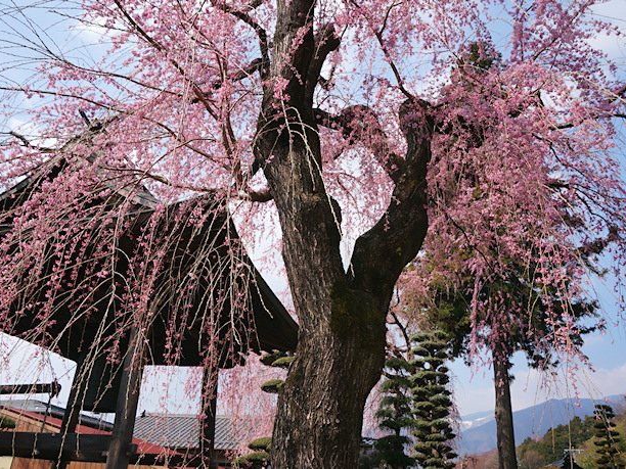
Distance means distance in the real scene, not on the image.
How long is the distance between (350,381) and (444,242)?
2.67 meters

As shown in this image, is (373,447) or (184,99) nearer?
(184,99)

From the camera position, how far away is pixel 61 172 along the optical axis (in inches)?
156

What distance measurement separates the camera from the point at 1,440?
4563mm

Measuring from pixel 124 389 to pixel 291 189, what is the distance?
254 centimetres

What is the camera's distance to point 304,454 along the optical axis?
2729 millimetres

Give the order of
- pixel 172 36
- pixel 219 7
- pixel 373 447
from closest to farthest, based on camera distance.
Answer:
pixel 172 36, pixel 219 7, pixel 373 447

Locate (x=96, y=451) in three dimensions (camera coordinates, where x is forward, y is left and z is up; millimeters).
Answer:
(4332, 2128, -2136)

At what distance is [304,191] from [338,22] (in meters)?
1.62

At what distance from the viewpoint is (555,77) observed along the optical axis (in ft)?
10.7

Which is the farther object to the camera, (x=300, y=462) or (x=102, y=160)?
(x=102, y=160)

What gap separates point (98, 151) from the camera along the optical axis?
149 inches

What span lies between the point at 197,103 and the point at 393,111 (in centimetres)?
212

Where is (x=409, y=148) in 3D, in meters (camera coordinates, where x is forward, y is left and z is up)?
(4.34, -0.96, 0.85)

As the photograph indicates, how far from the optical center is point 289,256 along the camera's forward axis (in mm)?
3419

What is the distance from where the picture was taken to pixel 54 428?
29.4ft

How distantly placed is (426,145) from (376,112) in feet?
2.27

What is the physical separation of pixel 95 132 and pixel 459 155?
10.9 ft

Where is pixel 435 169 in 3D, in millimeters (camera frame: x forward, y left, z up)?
(4261, -1192, 637)

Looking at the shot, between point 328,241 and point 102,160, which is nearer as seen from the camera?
point 328,241

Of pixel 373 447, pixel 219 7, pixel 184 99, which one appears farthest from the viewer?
pixel 373 447

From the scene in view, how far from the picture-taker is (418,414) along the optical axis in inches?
340

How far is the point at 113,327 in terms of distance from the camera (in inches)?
231
